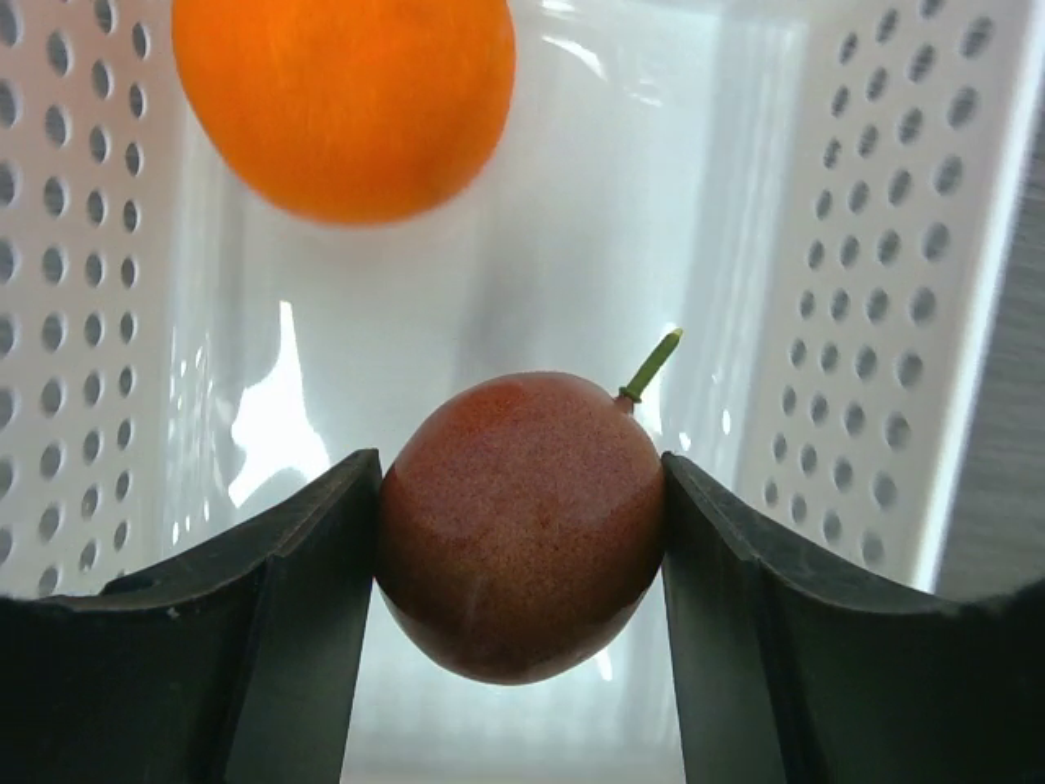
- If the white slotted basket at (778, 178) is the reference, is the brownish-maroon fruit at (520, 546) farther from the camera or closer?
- Closer.
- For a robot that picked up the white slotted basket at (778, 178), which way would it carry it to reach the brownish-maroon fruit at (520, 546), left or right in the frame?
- Left.
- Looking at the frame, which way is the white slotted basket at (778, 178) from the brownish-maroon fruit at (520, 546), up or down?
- Up.
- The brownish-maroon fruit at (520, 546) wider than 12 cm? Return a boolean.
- False
